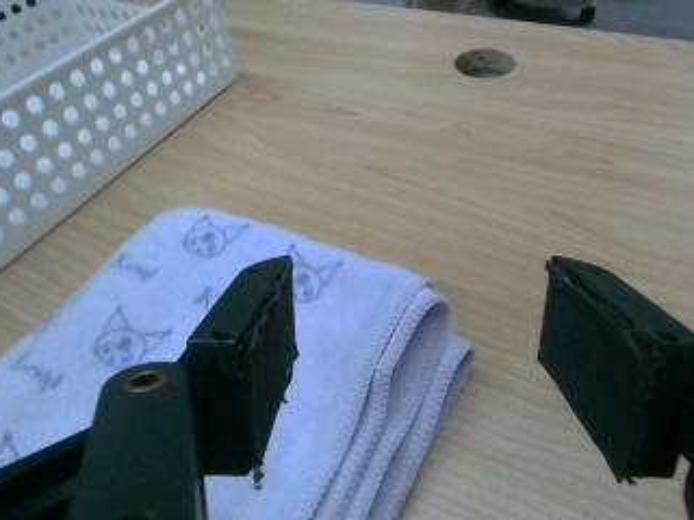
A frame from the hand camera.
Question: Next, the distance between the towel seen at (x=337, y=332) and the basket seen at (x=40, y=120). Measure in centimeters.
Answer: 21.5

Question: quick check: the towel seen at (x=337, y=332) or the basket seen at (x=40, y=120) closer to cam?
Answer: towel

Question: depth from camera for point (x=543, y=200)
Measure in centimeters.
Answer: 26.6

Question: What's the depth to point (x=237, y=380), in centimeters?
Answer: 7.0

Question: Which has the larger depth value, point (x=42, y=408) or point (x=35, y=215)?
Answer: point (x=35, y=215)

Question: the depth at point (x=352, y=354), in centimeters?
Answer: 18.0

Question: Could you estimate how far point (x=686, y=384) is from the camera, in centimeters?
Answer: 6.4

